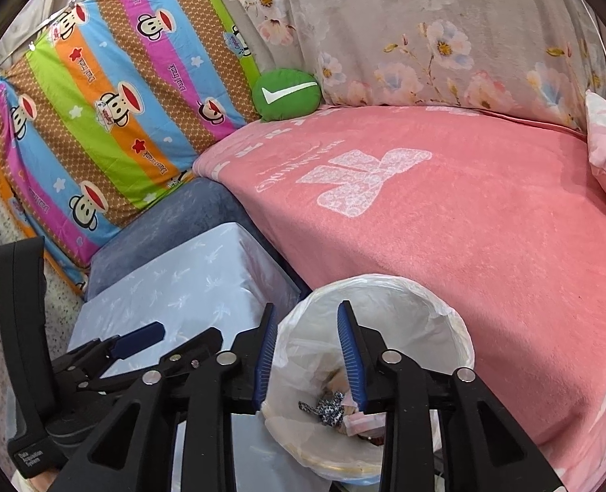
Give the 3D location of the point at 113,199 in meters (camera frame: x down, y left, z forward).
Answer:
(-0.216, 0.854, 0.878)

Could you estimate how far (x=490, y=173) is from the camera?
0.358m

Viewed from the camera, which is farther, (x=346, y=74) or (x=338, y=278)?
(x=346, y=74)

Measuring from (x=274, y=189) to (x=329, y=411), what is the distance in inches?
18.35

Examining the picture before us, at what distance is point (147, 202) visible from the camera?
101.2cm

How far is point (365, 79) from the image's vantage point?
85.6 cm

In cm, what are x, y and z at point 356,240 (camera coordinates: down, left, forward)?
(-0.8, -7.9, 36.5)

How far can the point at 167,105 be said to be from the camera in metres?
0.872

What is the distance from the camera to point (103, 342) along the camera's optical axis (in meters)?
0.141

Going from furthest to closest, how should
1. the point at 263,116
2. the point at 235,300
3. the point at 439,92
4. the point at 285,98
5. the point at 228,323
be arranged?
the point at 263,116 → the point at 285,98 → the point at 439,92 → the point at 235,300 → the point at 228,323

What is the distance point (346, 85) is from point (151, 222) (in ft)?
3.352

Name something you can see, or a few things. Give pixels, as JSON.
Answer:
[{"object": "bin", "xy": [390, 341]}]

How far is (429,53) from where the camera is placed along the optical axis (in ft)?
1.806

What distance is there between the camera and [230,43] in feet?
3.000

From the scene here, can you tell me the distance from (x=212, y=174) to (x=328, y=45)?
0.734 m

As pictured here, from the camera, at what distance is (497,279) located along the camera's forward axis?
22.7cm

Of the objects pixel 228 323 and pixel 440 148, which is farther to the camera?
pixel 440 148

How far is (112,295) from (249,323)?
51.8 cm
